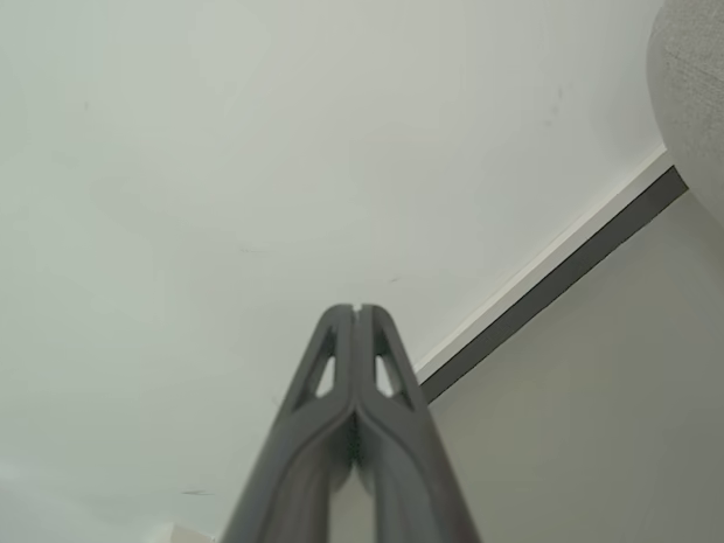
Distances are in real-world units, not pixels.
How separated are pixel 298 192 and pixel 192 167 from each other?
0.403 feet

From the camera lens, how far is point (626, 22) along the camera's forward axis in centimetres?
58.7

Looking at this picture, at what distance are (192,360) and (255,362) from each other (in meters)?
0.089

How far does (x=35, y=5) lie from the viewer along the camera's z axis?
54.9 centimetres

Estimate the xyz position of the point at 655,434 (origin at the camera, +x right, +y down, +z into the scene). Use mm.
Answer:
(295, 165, 566)

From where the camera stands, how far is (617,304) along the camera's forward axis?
0.697m

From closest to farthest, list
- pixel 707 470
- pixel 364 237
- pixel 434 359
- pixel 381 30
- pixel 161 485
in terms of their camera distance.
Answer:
pixel 707 470
pixel 381 30
pixel 364 237
pixel 434 359
pixel 161 485

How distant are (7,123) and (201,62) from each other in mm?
225

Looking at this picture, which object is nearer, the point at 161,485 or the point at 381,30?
the point at 381,30

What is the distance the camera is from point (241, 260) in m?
0.723

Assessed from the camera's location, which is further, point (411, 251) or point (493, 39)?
point (411, 251)

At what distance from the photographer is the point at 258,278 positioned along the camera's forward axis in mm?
741

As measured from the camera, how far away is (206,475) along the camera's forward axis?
3.134ft

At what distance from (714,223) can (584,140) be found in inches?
6.84

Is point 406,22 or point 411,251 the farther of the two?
point 411,251

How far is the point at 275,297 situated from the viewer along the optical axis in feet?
2.484

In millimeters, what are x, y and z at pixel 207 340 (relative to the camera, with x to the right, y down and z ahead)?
(-217, 96, 792)

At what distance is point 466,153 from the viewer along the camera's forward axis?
0.659 meters

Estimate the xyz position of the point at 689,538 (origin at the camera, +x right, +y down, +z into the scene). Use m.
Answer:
(0.287, 0.235, 0.487)

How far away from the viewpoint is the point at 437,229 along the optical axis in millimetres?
712

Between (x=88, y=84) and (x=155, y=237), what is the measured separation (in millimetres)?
188

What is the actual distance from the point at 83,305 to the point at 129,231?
13.9 cm

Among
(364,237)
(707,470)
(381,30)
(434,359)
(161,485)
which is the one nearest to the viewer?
(707,470)
